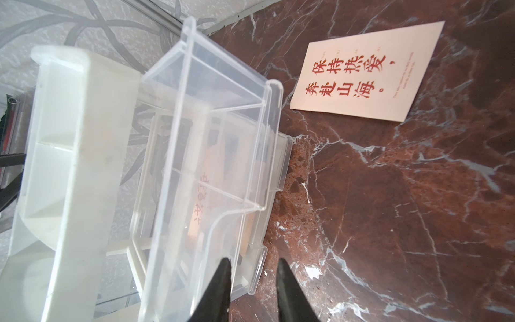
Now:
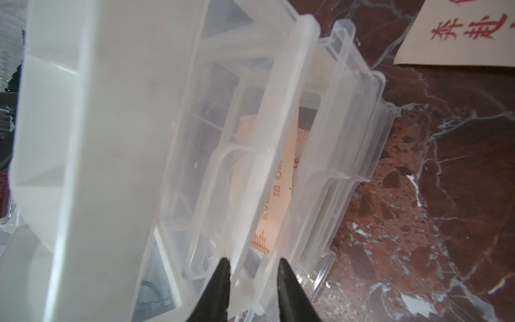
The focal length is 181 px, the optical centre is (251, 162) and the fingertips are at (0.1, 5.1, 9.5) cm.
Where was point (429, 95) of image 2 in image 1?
[308, 129]
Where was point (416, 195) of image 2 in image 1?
[307, 195]
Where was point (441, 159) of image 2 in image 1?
[316, 170]
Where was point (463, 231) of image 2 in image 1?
[329, 215]
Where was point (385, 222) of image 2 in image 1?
[293, 217]
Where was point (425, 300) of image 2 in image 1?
[316, 267]
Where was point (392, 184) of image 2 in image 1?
[295, 190]
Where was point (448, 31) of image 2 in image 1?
[313, 89]
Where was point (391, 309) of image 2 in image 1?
[301, 279]
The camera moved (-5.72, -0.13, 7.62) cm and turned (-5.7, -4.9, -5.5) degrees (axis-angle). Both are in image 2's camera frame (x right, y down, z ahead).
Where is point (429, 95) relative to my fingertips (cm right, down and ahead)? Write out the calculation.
In image 1: (308, 129)
Lens distortion: small
Corrected for the turn = (308, 129) rotated by (5.7, 4.9, 5.5) degrees = (331, 115)
Shift in x = 331 - 429 = -98 px
Pixels from centre = 331 - 251 = 80 px
Depth = (focal length · move right - pixels from centre · move ahead) / shift = (181 · (-5.72) - 80 · 7.62) / (-98) = (-1035.32 - 609.6) / (-98) = -1644.92 / (-98) = 16.8 cm
Right of the camera ≈ 16.6 cm
Down from the camera ≈ -5.7 cm
From the fingertips = (right, down, depth) - fingertips = (16.6, -5.7, 16.8) - (0.1, 5.1, 9.5) = (16.5, -10.8, 7.3) cm
Between the fingers? no
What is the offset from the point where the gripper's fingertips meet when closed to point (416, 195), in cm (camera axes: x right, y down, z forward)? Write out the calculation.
In image 1: (307, 195)
Lens distortion: small
Corrected for the turn = (307, 195) rotated by (5.7, 4.9, 5.5) degrees = (321, 183)
Shift in x = 321 - 416 = -95 px
Pixels from centre = 321 - 251 = 70 px
Depth = (focal length · move right - pixels from centre · move ahead) / shift = (181 · (-5.72) - 70 · 7.62) / (-95) = (-1035.32 - 533.4) / (-95) = -1568.72 / (-95) = 16.5 cm
Right of the camera ≈ 15.1 cm
Down from the camera ≈ 2.8 cm
From the fingertips = (right, down, depth) - fingertips = (15.1, 2.8, 16.5) - (0.1, 5.1, 9.5) = (15.0, -2.3, 7.0) cm
Between the fingers? no
